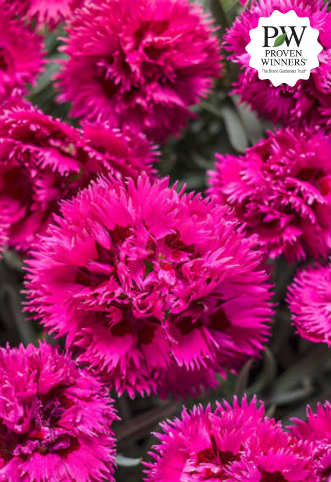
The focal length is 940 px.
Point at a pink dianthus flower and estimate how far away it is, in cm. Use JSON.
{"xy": [151, 287], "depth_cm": 15.2}
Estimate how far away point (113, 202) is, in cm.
15.2
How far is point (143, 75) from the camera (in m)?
0.178
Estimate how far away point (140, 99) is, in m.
0.179
